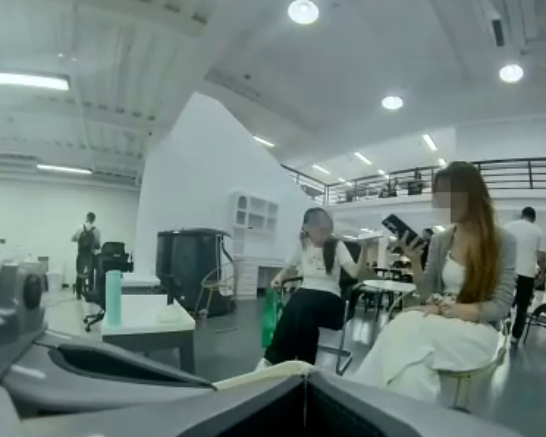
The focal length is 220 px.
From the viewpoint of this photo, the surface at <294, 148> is 7.19 meters away.
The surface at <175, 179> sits 3.38 meters from the camera.
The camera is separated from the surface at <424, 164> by 5.54 meters.
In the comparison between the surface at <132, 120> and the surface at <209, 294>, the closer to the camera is the surface at <209, 294>.
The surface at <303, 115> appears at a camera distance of 6.53 meters.
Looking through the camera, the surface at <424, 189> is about 5.36 meters away.
